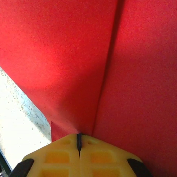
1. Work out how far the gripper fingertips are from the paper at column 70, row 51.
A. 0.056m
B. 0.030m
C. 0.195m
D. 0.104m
A. 0.056m
